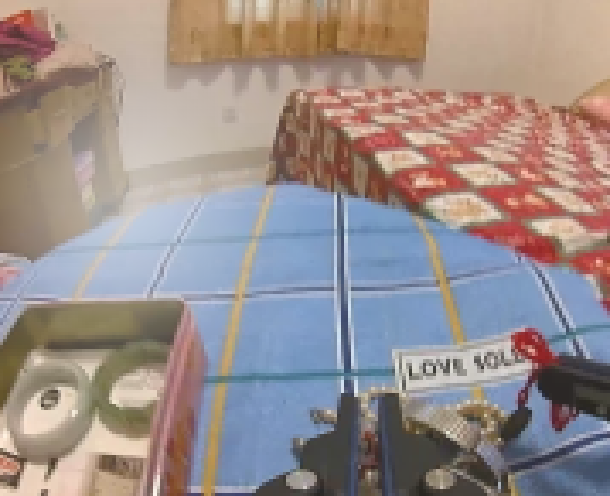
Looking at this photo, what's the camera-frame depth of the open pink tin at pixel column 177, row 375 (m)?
0.18
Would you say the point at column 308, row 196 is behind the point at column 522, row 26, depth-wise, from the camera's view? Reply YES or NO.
NO.
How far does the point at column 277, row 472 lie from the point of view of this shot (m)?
0.17
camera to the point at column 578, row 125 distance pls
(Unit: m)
1.22
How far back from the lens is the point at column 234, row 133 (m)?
2.20
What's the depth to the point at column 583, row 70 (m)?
1.78
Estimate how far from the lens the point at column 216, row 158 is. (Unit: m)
2.24
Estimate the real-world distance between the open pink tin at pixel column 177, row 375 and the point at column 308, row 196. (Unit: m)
0.28
